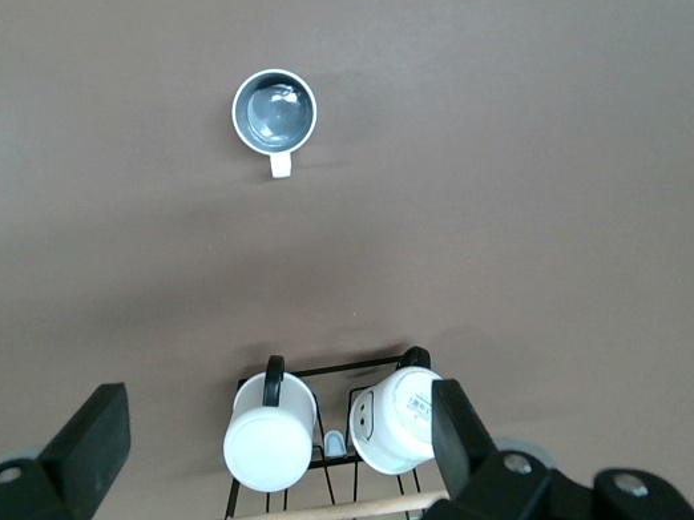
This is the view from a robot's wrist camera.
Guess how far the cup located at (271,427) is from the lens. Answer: About 49.4cm.
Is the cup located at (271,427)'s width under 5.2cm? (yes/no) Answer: No.
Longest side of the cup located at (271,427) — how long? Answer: About 11.8cm.
